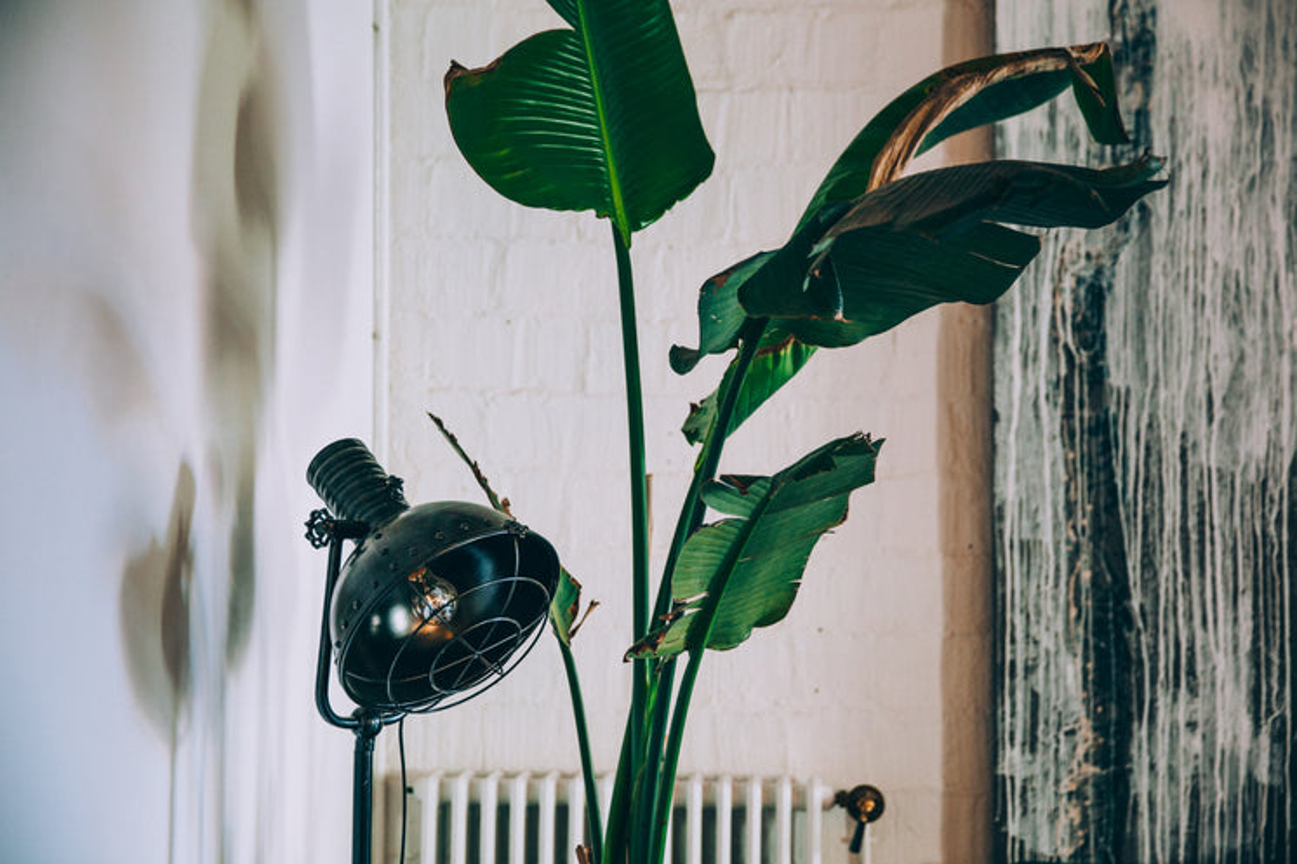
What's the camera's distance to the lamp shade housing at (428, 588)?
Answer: It's roughly 166.8 centimeters from the lens.
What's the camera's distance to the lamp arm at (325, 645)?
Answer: It's roughly 172.8 centimeters from the lens.
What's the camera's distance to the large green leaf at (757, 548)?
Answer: It's roughly 177.3 centimeters from the lens.
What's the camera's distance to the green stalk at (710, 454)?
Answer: It's roughly 180.4 centimeters from the lens.
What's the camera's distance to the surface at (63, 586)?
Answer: It's roughly 150.9 centimeters from the lens.
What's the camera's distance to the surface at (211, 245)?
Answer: It's roughly 186.9 centimeters from the lens.
